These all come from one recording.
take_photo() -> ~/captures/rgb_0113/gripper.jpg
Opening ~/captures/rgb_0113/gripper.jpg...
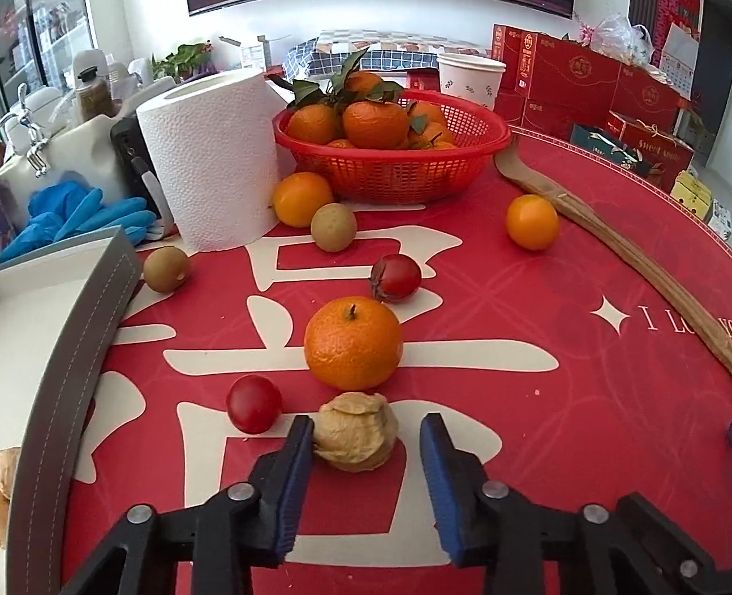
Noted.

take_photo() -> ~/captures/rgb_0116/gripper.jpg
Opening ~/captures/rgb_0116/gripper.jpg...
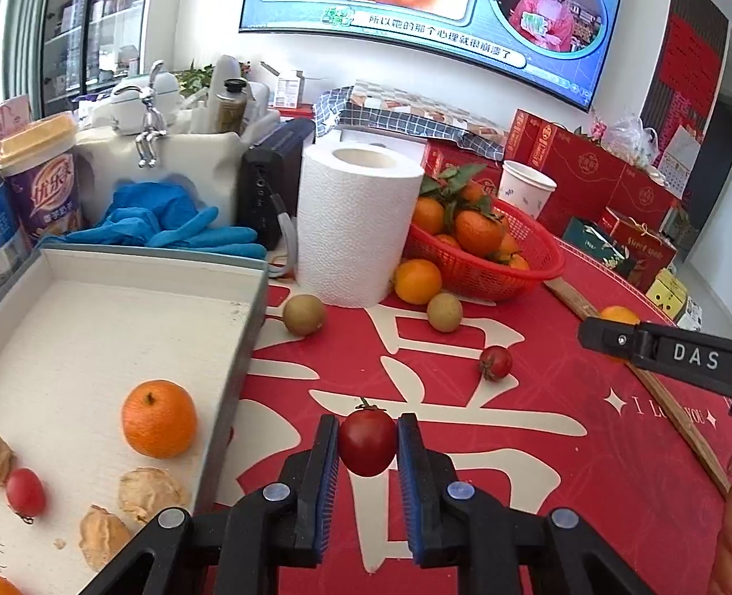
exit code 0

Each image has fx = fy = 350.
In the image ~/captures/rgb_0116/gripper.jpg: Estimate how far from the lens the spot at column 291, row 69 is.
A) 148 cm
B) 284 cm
A) 148 cm

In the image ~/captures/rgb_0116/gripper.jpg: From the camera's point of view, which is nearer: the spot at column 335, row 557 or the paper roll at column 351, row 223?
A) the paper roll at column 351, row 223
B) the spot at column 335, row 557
B) the spot at column 335, row 557

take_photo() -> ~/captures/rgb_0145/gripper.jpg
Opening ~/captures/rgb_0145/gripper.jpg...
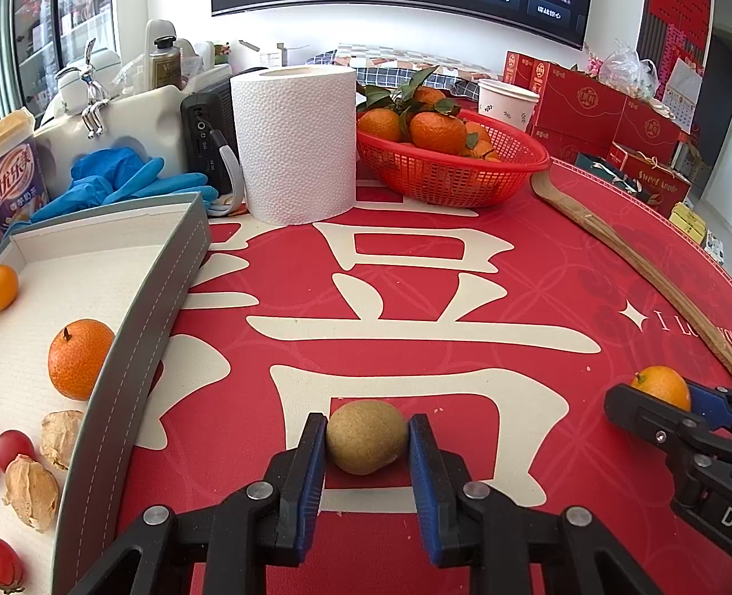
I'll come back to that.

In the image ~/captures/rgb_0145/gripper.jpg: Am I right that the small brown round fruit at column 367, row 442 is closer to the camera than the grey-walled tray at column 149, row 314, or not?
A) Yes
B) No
A) Yes

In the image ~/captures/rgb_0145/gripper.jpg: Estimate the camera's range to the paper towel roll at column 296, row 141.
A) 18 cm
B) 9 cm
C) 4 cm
A) 18 cm

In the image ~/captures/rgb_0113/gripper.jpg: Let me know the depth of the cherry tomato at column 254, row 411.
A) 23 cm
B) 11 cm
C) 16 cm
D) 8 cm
B) 11 cm

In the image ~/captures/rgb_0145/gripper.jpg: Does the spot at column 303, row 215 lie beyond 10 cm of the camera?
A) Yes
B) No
A) Yes

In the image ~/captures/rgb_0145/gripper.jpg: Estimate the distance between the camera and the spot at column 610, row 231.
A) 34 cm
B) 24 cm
B) 24 cm

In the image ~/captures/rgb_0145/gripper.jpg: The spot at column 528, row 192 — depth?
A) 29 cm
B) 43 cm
A) 29 cm

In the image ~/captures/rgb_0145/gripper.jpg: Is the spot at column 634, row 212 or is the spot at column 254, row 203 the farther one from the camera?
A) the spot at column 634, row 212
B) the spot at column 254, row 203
A) the spot at column 634, row 212

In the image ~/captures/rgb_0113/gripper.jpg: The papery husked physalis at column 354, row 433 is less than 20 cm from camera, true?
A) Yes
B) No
A) Yes

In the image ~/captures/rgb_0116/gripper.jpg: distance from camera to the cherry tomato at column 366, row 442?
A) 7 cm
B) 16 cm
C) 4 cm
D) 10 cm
D) 10 cm

